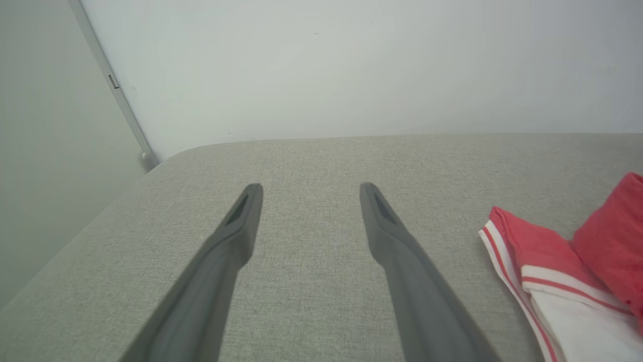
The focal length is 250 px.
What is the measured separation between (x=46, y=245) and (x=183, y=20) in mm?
580

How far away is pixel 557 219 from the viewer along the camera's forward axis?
23.0 centimetres

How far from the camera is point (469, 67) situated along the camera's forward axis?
53.7 cm

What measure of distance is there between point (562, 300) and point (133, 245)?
38.3 centimetres

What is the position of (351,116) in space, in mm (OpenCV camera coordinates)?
(81, -144, 633)

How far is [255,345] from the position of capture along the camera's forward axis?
17.2 cm

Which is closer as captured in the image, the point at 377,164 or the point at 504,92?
the point at 377,164

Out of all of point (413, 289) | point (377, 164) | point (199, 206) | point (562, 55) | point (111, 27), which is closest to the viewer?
point (413, 289)

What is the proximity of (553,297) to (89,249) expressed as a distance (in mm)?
440

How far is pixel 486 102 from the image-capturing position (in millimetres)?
572

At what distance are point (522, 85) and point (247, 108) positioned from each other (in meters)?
0.665

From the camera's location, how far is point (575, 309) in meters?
0.150

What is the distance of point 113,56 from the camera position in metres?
0.626

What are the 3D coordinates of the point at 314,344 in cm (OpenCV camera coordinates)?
(-0.4, 12.0, 16.9)

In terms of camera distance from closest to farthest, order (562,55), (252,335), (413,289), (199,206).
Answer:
1. (413,289)
2. (252,335)
3. (199,206)
4. (562,55)

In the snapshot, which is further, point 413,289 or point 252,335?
point 252,335

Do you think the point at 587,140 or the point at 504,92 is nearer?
the point at 587,140

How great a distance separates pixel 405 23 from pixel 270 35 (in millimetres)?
294

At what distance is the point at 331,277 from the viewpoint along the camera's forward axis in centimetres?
20.8

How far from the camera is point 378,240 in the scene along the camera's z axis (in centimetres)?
8.3

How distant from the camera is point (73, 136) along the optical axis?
1.821 ft

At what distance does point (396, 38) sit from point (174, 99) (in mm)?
594

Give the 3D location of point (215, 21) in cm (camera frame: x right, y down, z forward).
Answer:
(-23.9, -34.4, 55.2)
